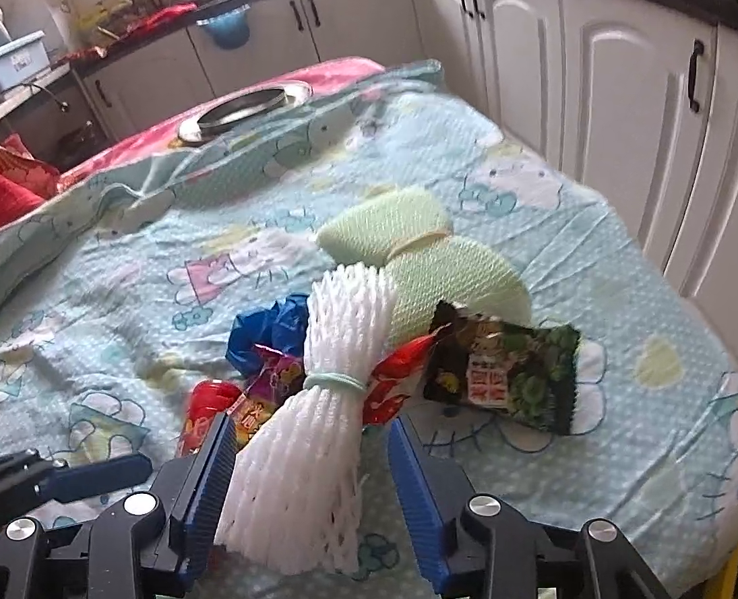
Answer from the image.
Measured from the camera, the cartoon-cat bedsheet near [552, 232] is 10.4 in away.
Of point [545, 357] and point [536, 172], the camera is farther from point [536, 172].
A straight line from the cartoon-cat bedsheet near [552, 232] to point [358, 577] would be 9.4 in long.
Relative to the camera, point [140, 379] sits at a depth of 9.3 in.
